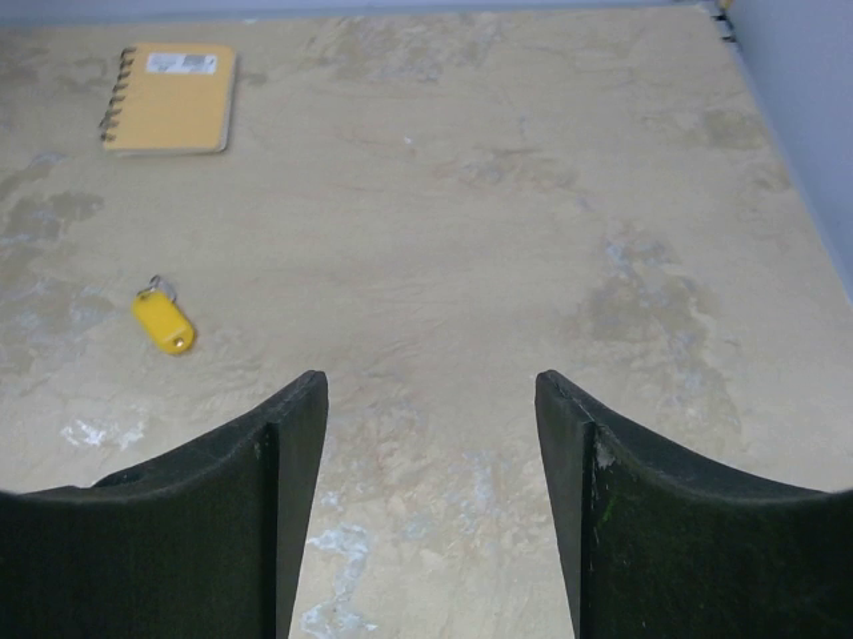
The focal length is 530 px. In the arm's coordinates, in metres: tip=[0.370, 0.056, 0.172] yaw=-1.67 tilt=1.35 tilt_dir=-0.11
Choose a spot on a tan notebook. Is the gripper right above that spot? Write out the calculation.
Tan notebook: at (169, 105)
Spot straight below the gripper: (426, 479)
Offset right in the picture ~ -0.189 m
Offset up in the picture ~ 0.263 m
Picture right, in the arm's axes = (cos(yaw), sin(yaw)) = (cos(-1.67), sin(-1.67)) = (-0.099, -0.995)
Picture up, in the arm's axes = (-sin(yaw), cos(yaw)) = (0.995, -0.099)
Move = offset right * picture right + offset up * picture up = -0.189 * (-0.099, -0.995) + 0.263 * (0.995, -0.099) = (0.280, 0.162) m
Goal = tip + move = (0.370, 0.056) + (0.280, 0.162) = (0.650, 0.218) m
Distance to move = sqrt(0.280**2 + 0.162**2) = 0.323 m
Lined up (within 0.02 m)? 0.323 >= 0.02, so no
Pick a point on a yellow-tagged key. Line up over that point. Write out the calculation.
Yellow-tagged key: at (157, 313)
Spot straight below the gripper: (426, 479)
Offset right in the picture ~ -0.165 m
Offset up in the picture ~ 0.096 m
Picture right, in the arm's axes = (cos(yaw), sin(yaw)) = (cos(-1.67), sin(-1.67)) = (-0.099, -0.995)
Picture up, in the arm's axes = (-sin(yaw), cos(yaw)) = (0.995, -0.099)
Move = offset right * picture right + offset up * picture up = -0.165 * (-0.099, -0.995) + 0.096 * (0.995, -0.099) = (0.112, 0.155) m
Goal = tip + move = (0.370, 0.056) + (0.112, 0.155) = (0.482, 0.211) m
Distance to move = sqrt(0.112**2 + 0.155**2) = 0.191 m
Already lined up (within 0.02 m)? 0.191 >= 0.02, so no
